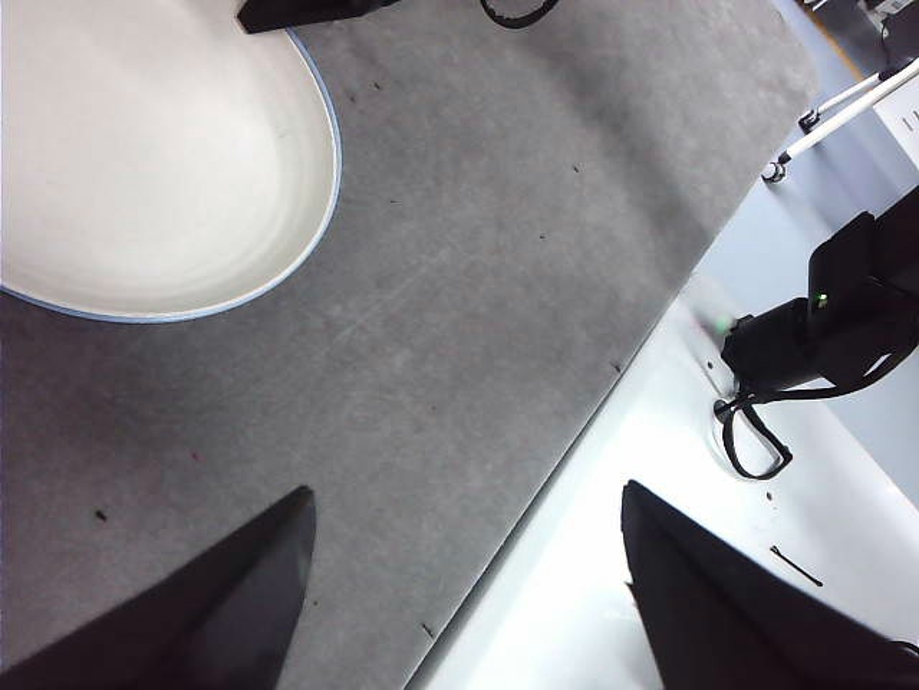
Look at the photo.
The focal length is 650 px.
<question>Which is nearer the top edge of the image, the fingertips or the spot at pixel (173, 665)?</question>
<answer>the fingertips</answer>
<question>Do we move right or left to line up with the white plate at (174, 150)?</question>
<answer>left</answer>
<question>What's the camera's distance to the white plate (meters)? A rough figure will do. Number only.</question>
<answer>0.31</answer>
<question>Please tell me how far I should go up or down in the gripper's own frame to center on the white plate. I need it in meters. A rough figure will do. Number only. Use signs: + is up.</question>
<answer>+0.05</answer>
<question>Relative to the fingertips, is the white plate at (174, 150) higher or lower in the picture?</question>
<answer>higher</answer>
